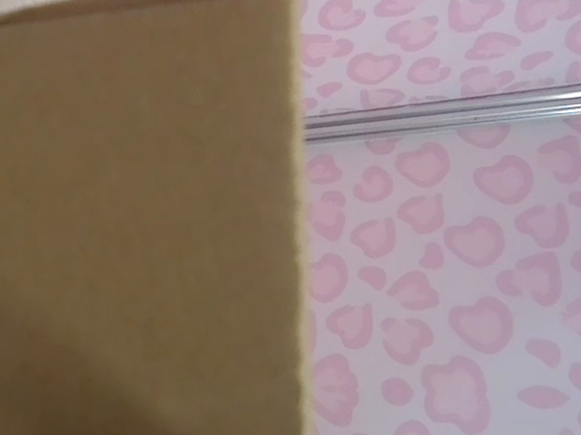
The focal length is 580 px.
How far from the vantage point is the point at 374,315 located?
2.921ft

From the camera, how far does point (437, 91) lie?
3.130ft

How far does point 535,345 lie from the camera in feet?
2.815

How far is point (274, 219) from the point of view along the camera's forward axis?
69mm

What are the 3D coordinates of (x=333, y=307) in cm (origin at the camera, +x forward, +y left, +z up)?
(90.0, -4.9, -12.1)

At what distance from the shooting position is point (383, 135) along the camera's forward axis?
3.239 ft

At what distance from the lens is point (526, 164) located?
949 mm

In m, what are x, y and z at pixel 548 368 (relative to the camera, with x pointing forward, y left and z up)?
(0.848, -0.298, -0.172)

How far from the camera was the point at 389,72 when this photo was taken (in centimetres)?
90.4

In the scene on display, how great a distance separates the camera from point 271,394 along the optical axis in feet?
0.240

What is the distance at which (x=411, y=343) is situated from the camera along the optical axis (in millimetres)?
871

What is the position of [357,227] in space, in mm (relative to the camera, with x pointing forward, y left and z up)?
(942, -87, -12)
